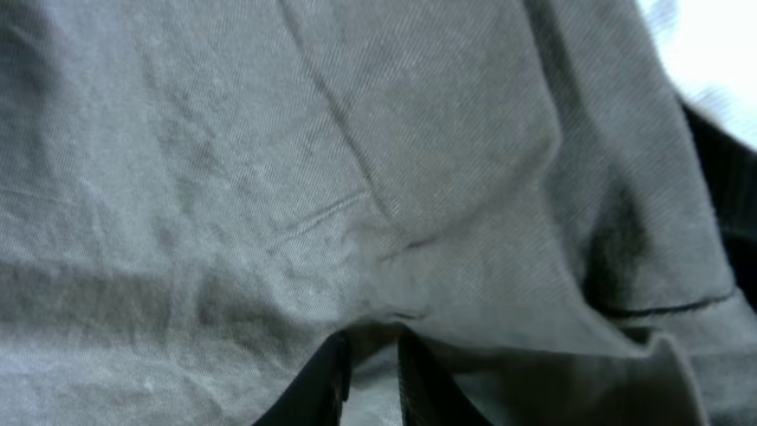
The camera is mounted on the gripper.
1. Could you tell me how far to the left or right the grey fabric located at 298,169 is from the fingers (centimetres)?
The side-to-side move that centers the gripper on the grey fabric located at 298,169 is 1.8 centimetres to the left.
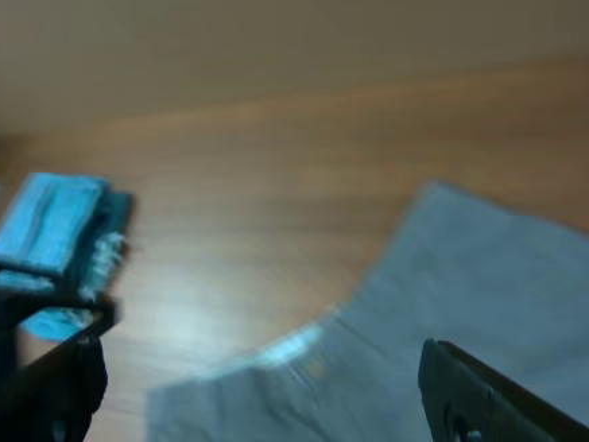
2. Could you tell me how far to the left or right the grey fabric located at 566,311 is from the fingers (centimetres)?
The side-to-side move that centers the gripper on the grey fabric located at 566,311 is 26.6 centimetres to the right.
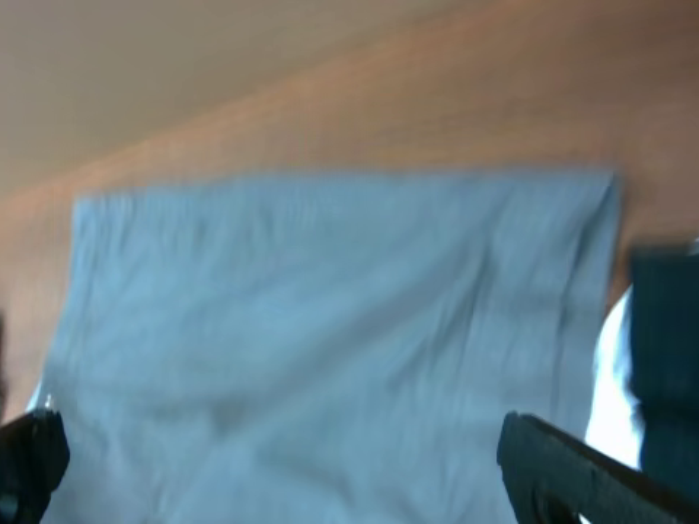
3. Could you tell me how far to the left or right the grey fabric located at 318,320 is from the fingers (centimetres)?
The side-to-side move that centers the gripper on the grey fabric located at 318,320 is 2.7 centimetres to the right.
